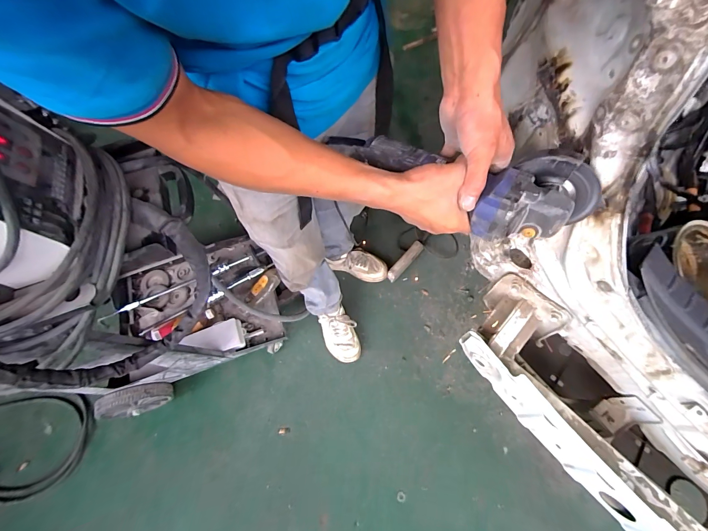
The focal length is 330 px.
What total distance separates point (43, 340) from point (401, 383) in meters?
0.893

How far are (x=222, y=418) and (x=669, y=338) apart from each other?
1169 millimetres

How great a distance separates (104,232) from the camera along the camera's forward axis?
53.2 centimetres

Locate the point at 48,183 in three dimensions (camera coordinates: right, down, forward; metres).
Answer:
(-0.476, -0.127, 0.507)

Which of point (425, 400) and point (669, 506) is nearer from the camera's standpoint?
point (669, 506)

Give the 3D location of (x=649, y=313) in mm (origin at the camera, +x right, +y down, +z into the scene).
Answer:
(344, 56, 379)

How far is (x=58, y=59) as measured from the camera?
0.620ft

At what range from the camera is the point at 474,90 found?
32.4 centimetres

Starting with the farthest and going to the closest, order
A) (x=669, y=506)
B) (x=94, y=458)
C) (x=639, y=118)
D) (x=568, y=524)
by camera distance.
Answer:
(x=94, y=458), (x=568, y=524), (x=669, y=506), (x=639, y=118)

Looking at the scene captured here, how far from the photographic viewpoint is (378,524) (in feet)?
3.015

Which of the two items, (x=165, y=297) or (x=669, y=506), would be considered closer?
(x=669, y=506)

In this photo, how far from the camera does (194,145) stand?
29.6 cm

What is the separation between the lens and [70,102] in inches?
8.79

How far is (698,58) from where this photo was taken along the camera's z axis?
10.47 inches

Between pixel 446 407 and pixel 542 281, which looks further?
pixel 446 407

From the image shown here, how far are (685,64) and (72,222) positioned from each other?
2.530 feet

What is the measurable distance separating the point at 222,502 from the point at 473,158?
3.775 ft

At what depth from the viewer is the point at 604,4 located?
1.356ft

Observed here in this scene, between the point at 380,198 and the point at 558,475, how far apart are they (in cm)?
104.2

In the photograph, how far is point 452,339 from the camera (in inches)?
43.58

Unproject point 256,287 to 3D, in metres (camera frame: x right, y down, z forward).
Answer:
(-0.317, 0.071, 1.062)

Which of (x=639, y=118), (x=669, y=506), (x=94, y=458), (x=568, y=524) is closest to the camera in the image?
(x=639, y=118)

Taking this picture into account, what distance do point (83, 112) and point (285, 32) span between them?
17.5cm
